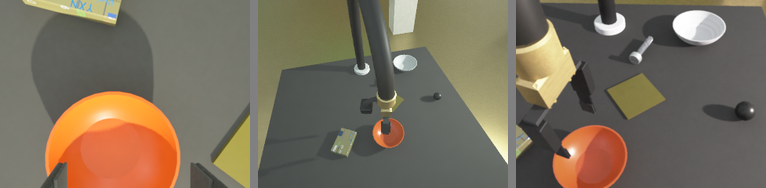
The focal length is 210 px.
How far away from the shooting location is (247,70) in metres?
0.257

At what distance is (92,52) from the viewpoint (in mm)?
234

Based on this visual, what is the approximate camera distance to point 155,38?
243mm

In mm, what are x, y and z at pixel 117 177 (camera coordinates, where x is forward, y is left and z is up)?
(237, 9, -95)

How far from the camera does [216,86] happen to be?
0.253 metres

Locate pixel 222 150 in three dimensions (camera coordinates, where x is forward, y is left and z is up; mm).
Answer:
(253, -111, -65)

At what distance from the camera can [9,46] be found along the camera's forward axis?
0.222m

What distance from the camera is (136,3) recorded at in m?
0.239

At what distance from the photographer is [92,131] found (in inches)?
9.15

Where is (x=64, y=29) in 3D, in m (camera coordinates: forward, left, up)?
(0.230, 0.068, 0.072)

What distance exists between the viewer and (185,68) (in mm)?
248

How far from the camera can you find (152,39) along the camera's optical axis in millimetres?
242
